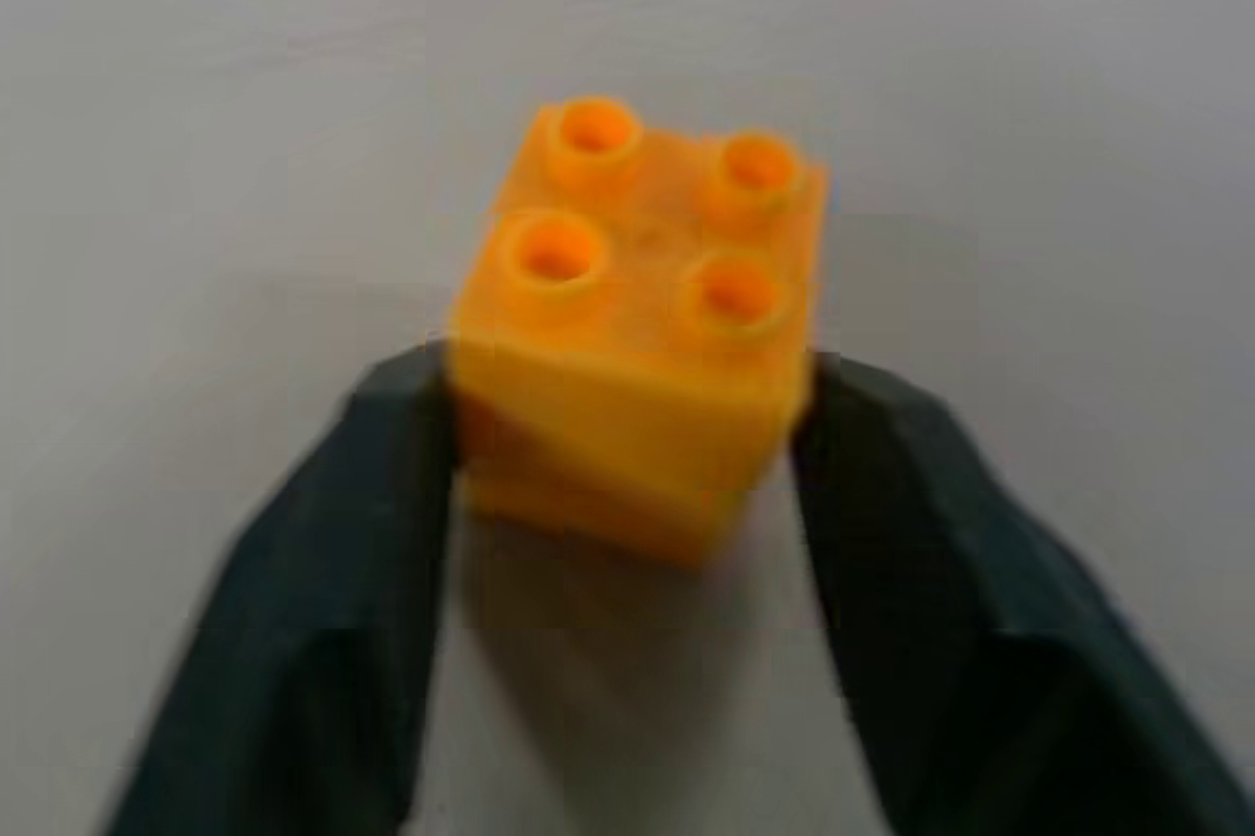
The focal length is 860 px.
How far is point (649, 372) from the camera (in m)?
0.079
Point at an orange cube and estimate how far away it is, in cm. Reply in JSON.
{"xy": [629, 322], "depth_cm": 8.3}
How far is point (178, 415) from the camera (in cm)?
10.4
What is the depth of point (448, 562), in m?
0.094
